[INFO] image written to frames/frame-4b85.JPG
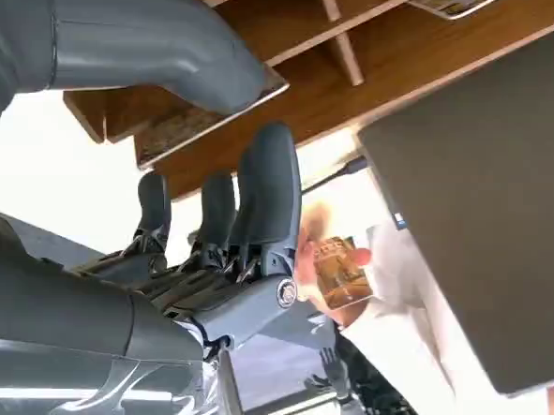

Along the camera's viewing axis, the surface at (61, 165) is 13.4 inches out.
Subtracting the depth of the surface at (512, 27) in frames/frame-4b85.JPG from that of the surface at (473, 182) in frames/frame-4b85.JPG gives 5.4 inches.
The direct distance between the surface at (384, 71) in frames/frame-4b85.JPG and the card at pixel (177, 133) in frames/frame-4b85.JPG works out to 3.4 inches.
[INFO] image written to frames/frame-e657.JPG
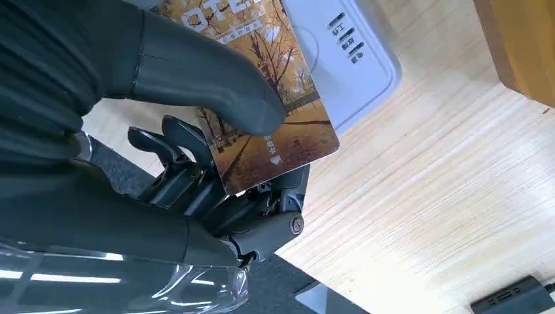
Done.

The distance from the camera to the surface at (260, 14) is 4.7 inches.
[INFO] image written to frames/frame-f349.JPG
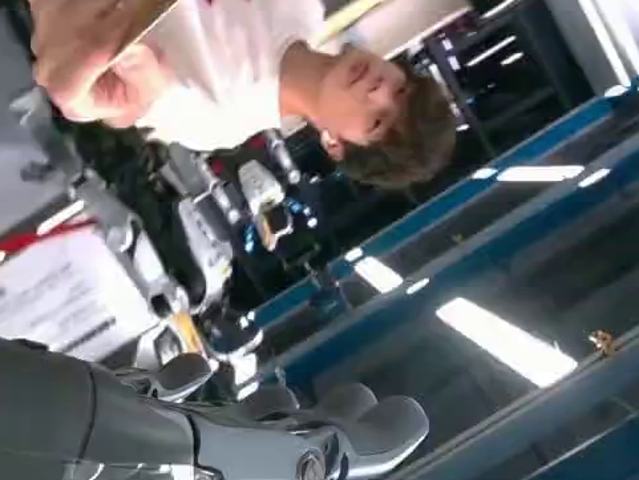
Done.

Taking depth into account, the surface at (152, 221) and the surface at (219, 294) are 15.3 inches apart.
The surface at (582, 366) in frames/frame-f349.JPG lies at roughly 95.1 inches from the camera.
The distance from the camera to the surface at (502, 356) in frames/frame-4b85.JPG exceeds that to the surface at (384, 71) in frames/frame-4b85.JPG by 2.0 inches.
